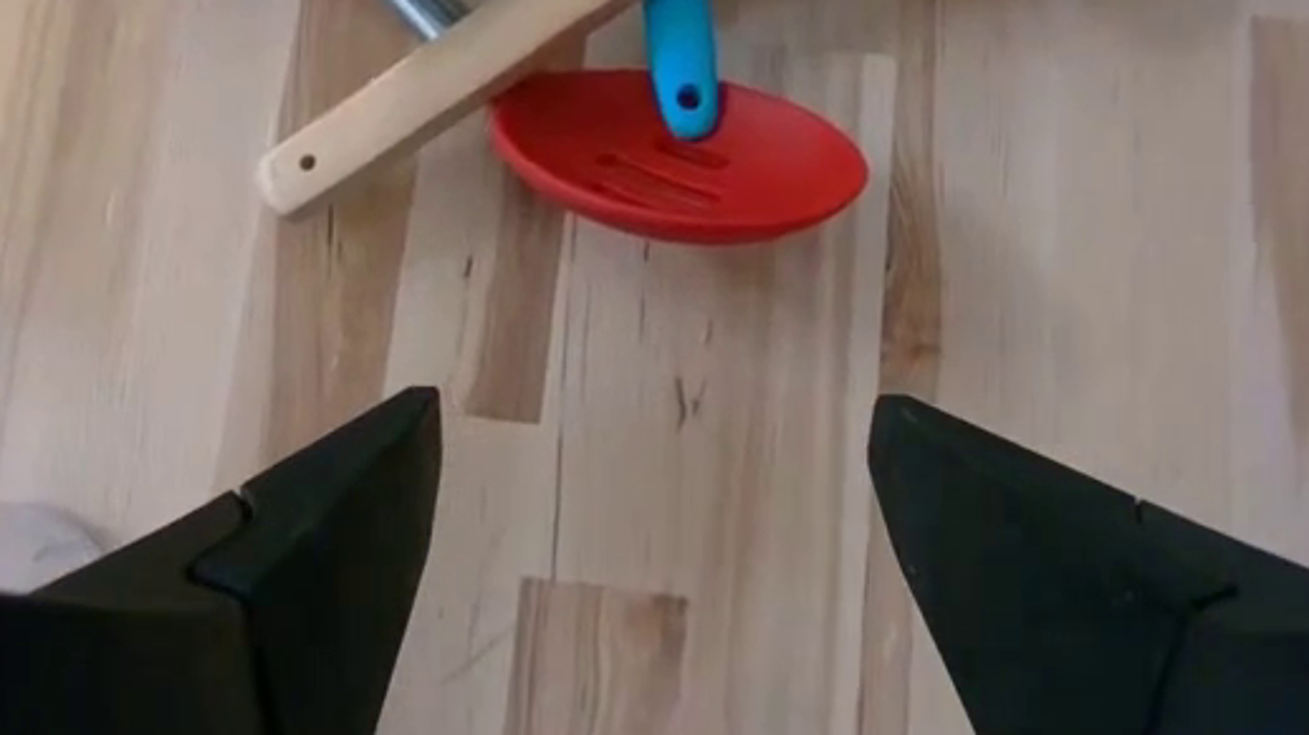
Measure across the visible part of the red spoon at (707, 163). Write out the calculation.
Actual size ≈ 8.8 cm
Opposite edges: (494, 133), (862, 185)
Apparent size = √((862 - 494)² + (185 - 133)²) = 372 px
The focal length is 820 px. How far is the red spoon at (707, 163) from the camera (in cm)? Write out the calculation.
Distance = focal length · actual size / apparent size = 820 · 8.8 / 372 = 19.4 cm
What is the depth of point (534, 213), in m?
0.231
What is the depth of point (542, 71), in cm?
23.0
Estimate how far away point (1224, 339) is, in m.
0.212
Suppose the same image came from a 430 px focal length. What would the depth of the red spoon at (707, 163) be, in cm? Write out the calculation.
Distance = focal length · actual size / apparent size = 430 · 8.8 / 372 = 10.2 cm
